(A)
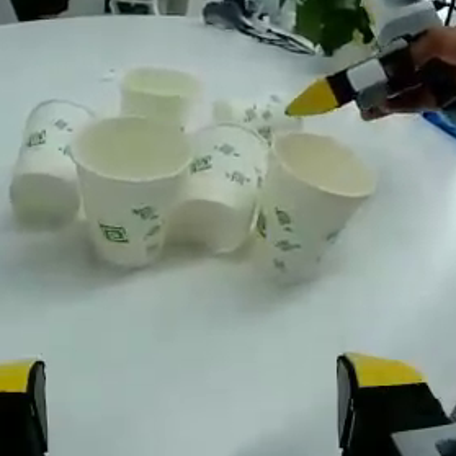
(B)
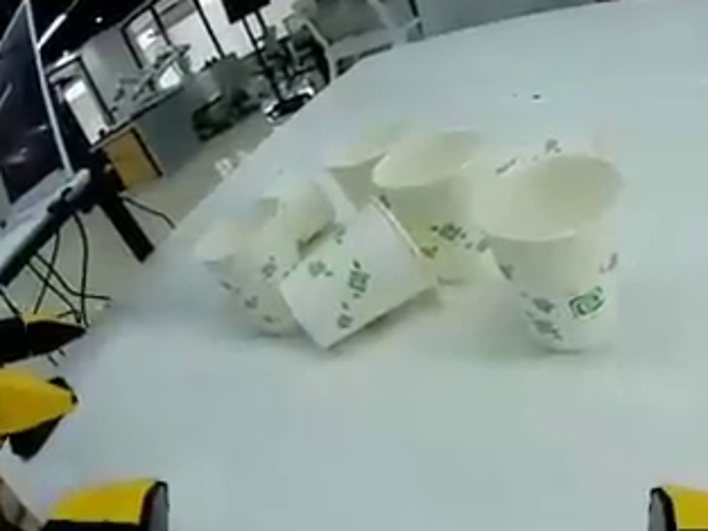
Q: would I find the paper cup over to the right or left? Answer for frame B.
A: right
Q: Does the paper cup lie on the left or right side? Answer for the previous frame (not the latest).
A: left
